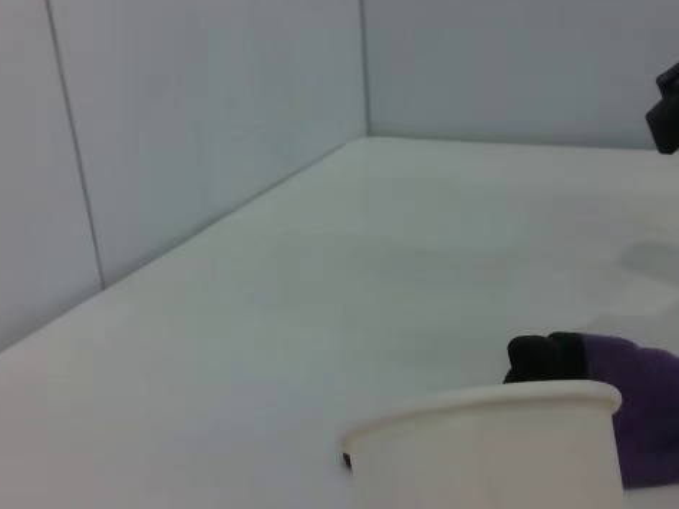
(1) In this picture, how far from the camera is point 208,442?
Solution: 15.3 in.
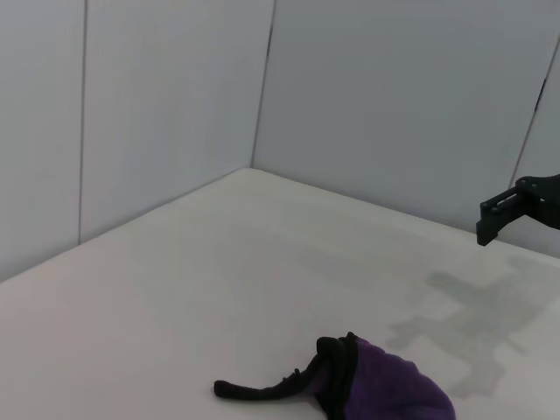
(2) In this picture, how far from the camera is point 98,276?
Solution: 20.0 in.
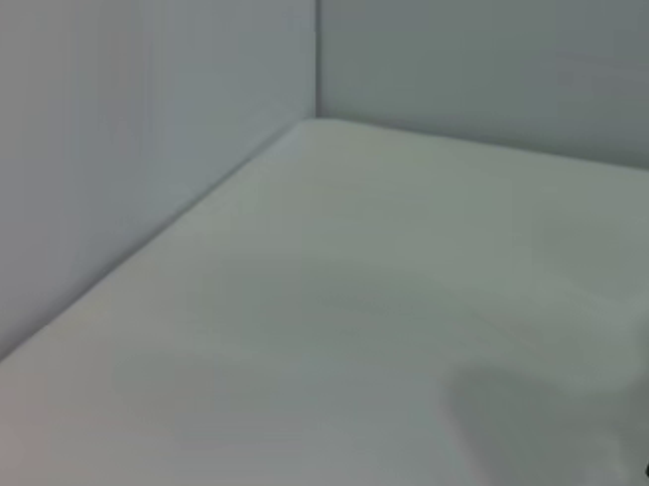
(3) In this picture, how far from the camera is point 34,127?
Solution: 21.9 in.
